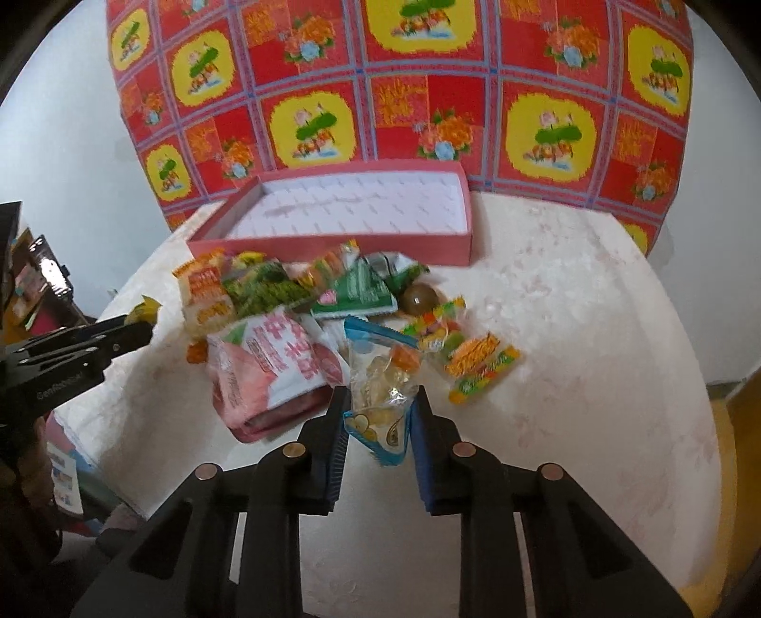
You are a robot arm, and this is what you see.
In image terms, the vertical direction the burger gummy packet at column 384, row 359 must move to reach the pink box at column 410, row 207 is up.
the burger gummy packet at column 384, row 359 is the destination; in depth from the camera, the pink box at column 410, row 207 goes closer
